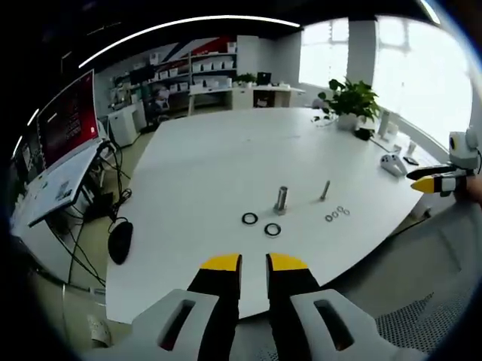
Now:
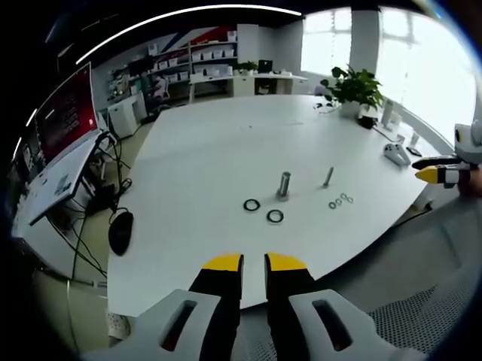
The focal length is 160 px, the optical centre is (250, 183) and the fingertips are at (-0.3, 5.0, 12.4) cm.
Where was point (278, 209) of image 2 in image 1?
[276, 223]
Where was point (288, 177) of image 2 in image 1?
[285, 191]
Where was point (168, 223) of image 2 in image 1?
[167, 234]
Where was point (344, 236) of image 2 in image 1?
[341, 248]
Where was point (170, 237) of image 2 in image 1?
[169, 247]
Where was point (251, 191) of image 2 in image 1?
[249, 205]
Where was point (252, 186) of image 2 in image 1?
[250, 200]
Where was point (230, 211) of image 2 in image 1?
[228, 224]
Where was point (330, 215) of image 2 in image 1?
[326, 228]
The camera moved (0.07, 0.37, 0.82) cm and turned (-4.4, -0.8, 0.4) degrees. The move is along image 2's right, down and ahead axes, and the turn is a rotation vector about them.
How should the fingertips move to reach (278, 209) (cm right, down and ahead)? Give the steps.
In image 1: (276, 223)
Lens distortion: small
With the camera's turn undone = (276, 223) rotated by (4.4, 0.8, -0.4) degrees = (278, 210)
Parallax in y = 210 - 209 = 1 px, too small to triangulate
Depth ≈ 33.6 cm
Right of the camera ≈ 6.0 cm
Down from the camera ≈ 5.7 cm
From the fingertips = (right, down, depth) - fingertips = (6.0, 5.7, 33.6) - (-0.3, 5.0, 12.4) = (6.3, 0.7, 21.2) cm
Would closing now pinch that exact spot? no
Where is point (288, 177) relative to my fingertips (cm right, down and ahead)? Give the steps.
In image 1: (285, 191)
Lens distortion: small
With the camera's turn undone = (285, 191) rotated by (4.4, 0.8, -0.4) degrees = (287, 178)
Parallax in x = 287 - 288 = -1 px, too small to triangulate
Depth ≈ 31.2 cm
Right of the camera ≈ 7.6 cm
Down from the camera ≈ -1.2 cm
From the fingertips = (right, down, depth) - fingertips = (7.6, -1.2, 31.2) - (-0.3, 5.0, 12.4) = (7.9, -6.2, 18.8) cm
Would closing now pinch that exact spot? no
